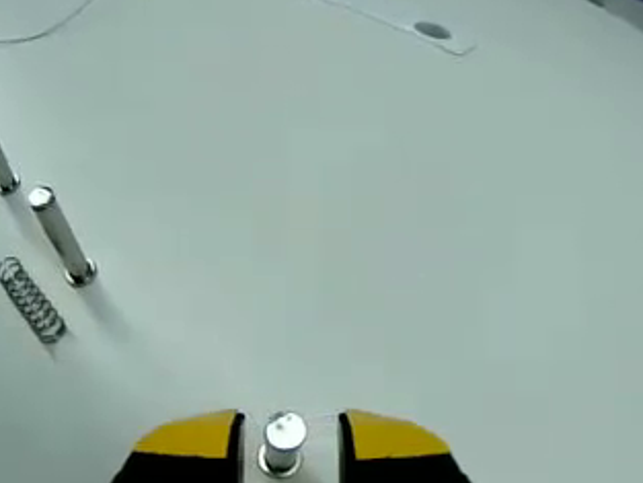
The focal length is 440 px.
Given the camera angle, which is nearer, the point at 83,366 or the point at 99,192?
the point at 83,366

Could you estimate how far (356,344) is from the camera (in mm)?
190

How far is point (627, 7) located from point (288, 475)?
7.088 feet

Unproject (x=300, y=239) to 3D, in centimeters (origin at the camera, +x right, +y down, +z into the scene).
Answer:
(-1.1, -0.1, 22.3)

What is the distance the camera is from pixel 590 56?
45.5 centimetres

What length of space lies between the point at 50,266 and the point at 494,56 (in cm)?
42.8

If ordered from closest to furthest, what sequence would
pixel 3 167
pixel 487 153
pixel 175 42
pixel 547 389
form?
pixel 547 389 < pixel 3 167 < pixel 487 153 < pixel 175 42

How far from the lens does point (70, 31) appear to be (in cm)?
35.3

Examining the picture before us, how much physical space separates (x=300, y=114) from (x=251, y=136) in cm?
4.2

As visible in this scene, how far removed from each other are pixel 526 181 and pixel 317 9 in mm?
287

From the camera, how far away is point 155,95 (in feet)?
0.946

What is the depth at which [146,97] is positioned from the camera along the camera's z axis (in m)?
0.286

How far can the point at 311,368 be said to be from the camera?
18.1 cm

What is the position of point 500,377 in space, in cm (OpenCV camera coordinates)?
(8.4, 6.5, 18.5)

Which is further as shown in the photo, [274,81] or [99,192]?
[274,81]

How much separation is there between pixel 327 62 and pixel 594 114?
26.9cm

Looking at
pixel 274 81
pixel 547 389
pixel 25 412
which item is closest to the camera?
pixel 25 412

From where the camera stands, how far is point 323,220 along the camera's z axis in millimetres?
232

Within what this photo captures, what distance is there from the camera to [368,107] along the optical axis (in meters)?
0.302

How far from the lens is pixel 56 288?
0.186 metres

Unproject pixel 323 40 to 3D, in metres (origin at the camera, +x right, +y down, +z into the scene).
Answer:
(0.004, -0.183, 0.365)

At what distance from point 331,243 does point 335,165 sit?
0.060 meters

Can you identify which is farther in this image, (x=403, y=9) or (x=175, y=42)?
(x=403, y=9)
